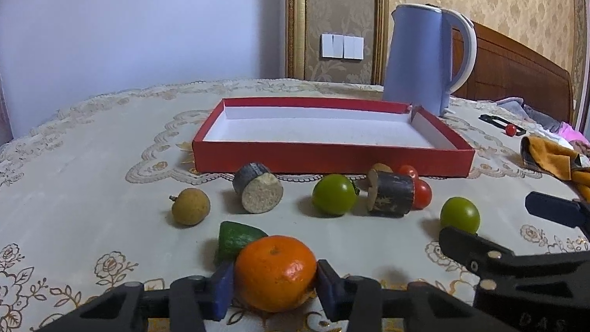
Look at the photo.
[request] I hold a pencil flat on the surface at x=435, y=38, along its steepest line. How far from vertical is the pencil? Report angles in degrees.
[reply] ~5°.
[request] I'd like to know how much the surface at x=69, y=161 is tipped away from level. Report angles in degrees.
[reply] ~0°.
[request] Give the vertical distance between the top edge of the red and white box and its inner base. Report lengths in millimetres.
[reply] ~31 millimeters.
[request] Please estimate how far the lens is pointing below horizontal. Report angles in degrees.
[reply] ~26°.
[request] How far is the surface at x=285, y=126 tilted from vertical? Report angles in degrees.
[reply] ~89°.
